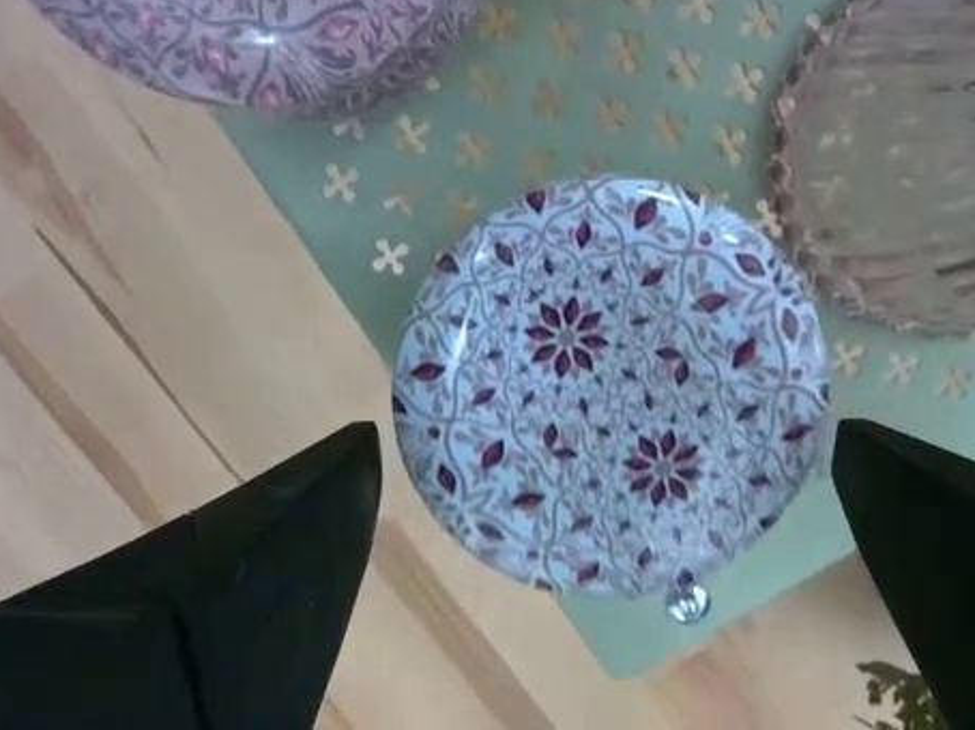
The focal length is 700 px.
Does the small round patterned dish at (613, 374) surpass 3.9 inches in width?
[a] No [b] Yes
a
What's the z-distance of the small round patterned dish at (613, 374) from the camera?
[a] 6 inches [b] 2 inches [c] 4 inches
c
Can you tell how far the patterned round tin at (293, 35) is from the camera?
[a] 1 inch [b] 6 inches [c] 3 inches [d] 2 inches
c
